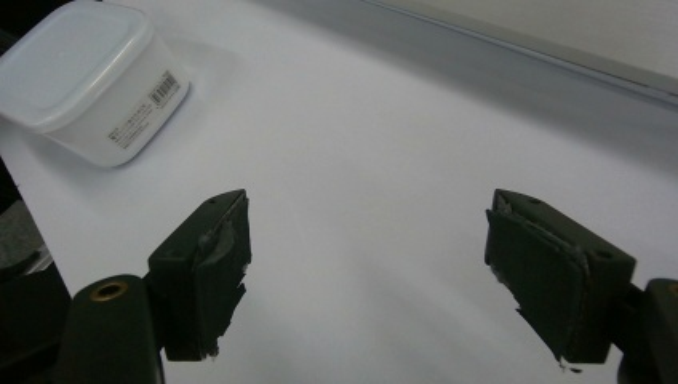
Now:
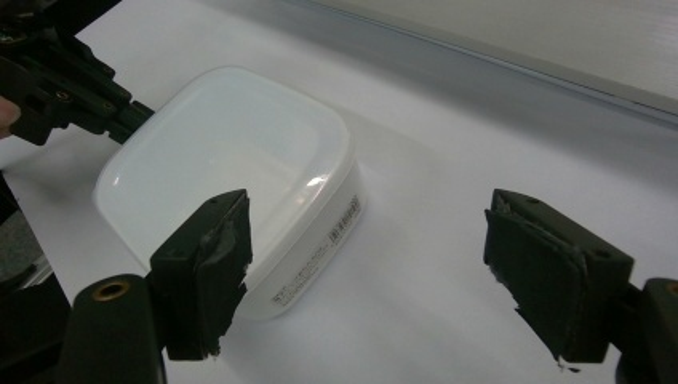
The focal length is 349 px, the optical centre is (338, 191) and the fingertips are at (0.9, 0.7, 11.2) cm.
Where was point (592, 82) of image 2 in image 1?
[620, 70]
